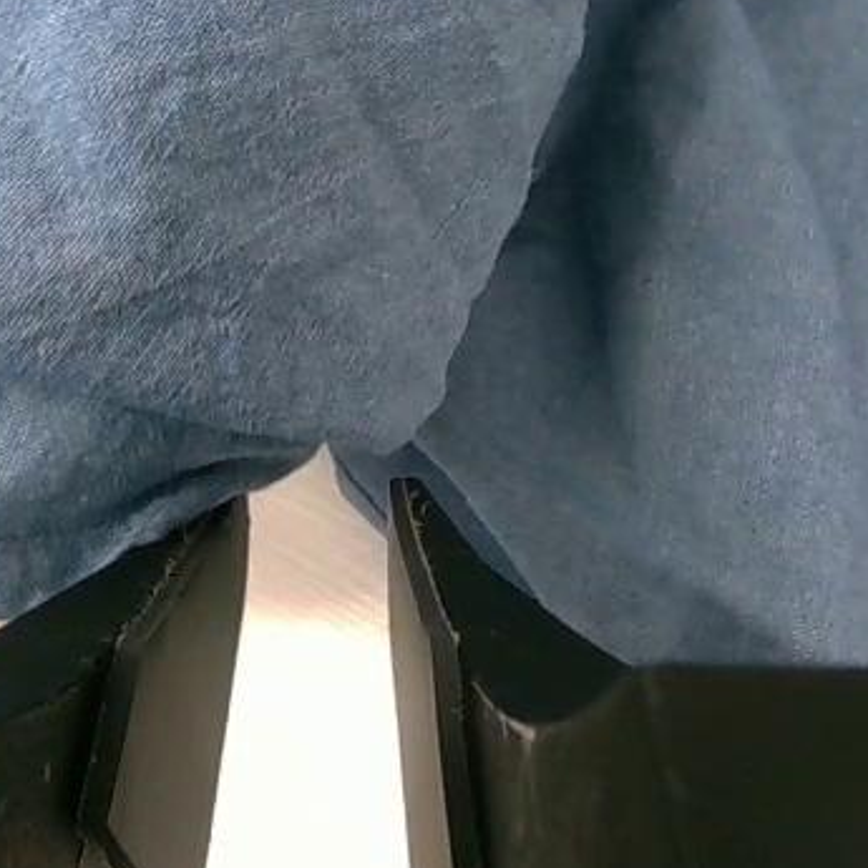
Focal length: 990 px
<question>Is the wrinkled dusty-blue cloth pillowcase at x=28, y=154 left or right of the robot hand?
(A) right (B) left</question>
<answer>B</answer>
